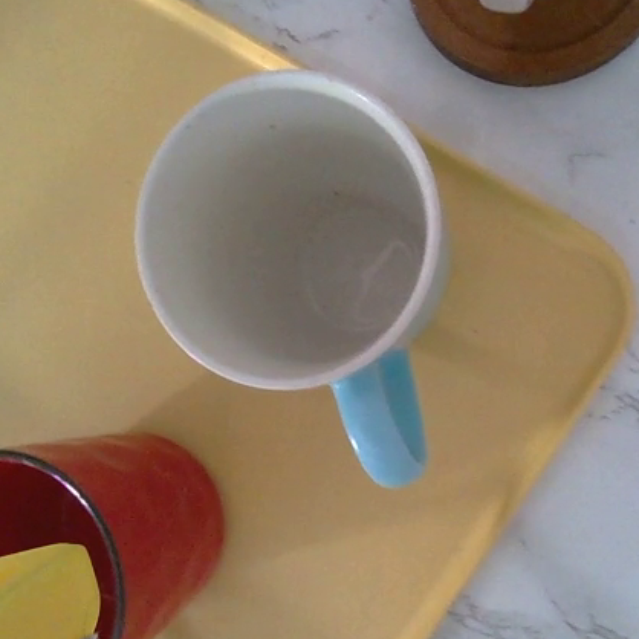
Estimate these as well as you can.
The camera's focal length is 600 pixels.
Looking through the back of a transparency of this image, is the light blue handle on the right or left of the red cup?
A. right
B. left
B.

From the wrist camera's view, which side of the red cup faces away from the gripper: left or right?
A. right
B. left
B.

